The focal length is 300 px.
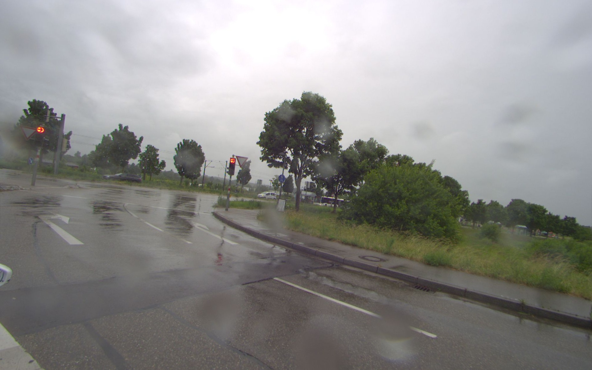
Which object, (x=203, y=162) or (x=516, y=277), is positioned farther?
(x=203, y=162)

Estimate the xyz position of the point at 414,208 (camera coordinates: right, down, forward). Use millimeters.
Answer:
(7559, 974, 19569)

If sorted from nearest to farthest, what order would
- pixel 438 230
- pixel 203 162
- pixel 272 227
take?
pixel 272 227 < pixel 438 230 < pixel 203 162

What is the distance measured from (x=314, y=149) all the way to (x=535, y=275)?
2067 cm

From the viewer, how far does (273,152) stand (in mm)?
24199

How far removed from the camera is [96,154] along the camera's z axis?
61.5 meters

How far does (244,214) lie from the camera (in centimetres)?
1916

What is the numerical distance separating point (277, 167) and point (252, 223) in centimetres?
1460

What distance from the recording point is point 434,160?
2251 centimetres

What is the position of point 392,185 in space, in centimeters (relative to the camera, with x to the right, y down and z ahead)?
(653, -51, 2086)

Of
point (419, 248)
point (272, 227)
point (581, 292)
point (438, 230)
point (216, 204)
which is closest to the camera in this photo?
point (581, 292)

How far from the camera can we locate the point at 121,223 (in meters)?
9.28

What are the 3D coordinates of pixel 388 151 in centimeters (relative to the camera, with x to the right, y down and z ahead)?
(1130, -501, 3786)

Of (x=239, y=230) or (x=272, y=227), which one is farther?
(x=272, y=227)

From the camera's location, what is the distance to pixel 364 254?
30.4 ft

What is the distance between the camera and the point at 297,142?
2411 centimetres

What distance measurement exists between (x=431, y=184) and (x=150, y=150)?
203 ft

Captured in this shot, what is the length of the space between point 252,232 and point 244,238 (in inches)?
59.8

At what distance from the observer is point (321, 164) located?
88.4ft

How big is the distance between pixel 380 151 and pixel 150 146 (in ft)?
167

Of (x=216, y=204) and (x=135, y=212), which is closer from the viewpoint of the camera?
(x=135, y=212)

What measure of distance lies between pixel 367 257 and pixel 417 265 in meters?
1.39

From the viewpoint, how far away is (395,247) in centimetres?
1082
